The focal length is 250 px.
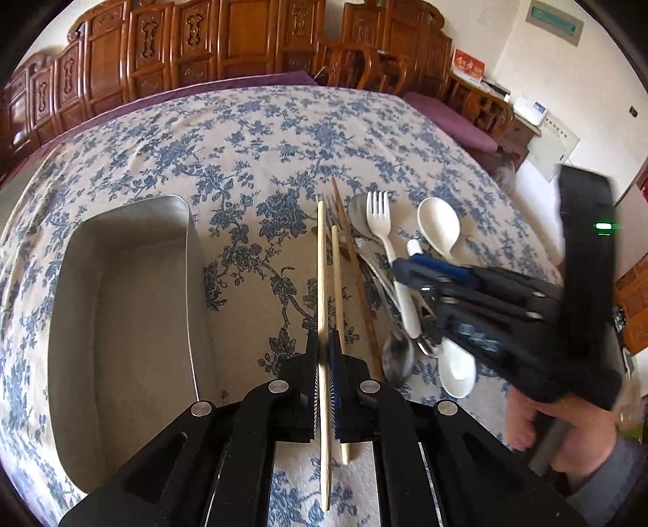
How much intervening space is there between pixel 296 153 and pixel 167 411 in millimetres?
316

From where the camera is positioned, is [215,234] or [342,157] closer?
[215,234]

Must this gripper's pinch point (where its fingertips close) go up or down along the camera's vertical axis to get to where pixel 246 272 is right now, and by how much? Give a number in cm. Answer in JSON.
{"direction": "up", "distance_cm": 3.8}

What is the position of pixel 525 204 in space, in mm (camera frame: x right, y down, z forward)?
(1432, -506, 1277)

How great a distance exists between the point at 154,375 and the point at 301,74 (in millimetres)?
1218

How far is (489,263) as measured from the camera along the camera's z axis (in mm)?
259

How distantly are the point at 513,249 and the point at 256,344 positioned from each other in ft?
1.174

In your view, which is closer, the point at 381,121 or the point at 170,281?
the point at 170,281

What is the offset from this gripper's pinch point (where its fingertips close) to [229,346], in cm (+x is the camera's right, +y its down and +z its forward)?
(-6.7, 1.6, 3.5)

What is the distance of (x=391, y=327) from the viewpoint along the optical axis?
195 millimetres

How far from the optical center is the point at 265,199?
24.7 cm

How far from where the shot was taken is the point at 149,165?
257 mm

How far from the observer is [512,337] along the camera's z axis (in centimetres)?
8.7

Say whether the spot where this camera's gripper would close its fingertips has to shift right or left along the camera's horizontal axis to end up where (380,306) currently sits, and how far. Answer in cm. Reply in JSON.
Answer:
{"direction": "right", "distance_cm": 4.8}

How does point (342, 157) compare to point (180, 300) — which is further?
point (342, 157)

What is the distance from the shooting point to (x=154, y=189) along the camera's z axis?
0.234 metres

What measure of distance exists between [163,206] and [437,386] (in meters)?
0.263

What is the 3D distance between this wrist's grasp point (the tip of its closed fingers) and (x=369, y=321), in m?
0.072

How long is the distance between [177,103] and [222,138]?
0.849ft

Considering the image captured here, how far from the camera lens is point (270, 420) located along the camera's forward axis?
0.067 meters

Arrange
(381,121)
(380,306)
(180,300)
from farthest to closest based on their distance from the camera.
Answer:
(381,121) > (380,306) > (180,300)

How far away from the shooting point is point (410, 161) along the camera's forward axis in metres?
0.345

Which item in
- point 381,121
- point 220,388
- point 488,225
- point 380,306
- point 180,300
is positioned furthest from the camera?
point 381,121

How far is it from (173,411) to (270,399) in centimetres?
11.7

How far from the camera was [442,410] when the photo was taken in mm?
63

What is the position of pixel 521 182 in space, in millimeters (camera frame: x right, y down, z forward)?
(1404, -665, 1259)

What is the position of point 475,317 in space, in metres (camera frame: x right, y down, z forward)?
(0.074, 0.020, 0.105)
